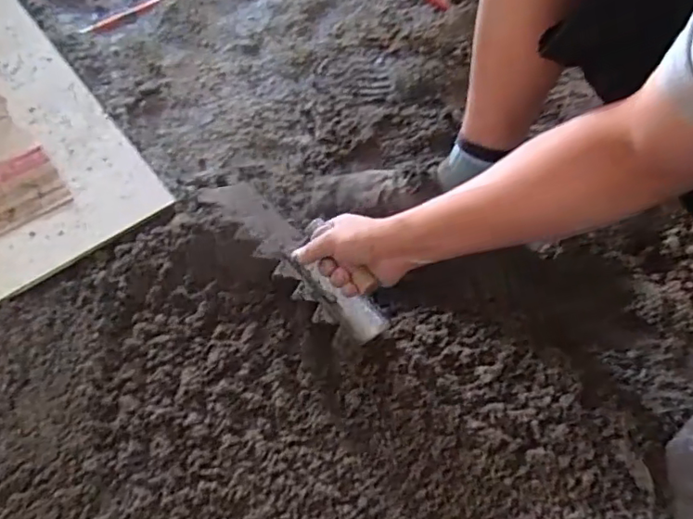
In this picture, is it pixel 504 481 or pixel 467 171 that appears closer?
pixel 504 481

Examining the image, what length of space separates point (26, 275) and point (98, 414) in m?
0.203

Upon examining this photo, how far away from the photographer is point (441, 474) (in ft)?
1.947

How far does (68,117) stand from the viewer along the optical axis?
77.5cm

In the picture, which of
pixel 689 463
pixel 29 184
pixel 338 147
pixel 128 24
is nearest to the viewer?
pixel 689 463

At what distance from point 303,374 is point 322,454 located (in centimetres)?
8.9

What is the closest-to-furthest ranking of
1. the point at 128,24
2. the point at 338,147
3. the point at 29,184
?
the point at 29,184 < the point at 338,147 < the point at 128,24

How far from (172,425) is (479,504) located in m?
0.332

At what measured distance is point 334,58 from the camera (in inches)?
38.13

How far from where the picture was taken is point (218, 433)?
58.7 cm

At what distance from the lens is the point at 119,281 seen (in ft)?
2.156

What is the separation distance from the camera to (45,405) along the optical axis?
578 millimetres

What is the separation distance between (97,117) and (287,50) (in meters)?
0.353

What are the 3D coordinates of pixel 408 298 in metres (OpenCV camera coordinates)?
(0.078, 0.050, 0.716)

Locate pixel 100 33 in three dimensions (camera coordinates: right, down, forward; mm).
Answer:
(-430, -395, 938)

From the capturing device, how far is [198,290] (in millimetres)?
665

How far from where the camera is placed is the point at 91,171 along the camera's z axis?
0.725 metres

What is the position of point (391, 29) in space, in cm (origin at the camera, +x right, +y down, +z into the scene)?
(7.9, -41.7, 101.4)

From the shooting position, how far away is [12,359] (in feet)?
1.950

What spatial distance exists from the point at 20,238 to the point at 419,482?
0.556 meters

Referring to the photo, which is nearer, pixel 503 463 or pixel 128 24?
pixel 503 463

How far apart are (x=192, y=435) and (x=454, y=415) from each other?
0.938ft
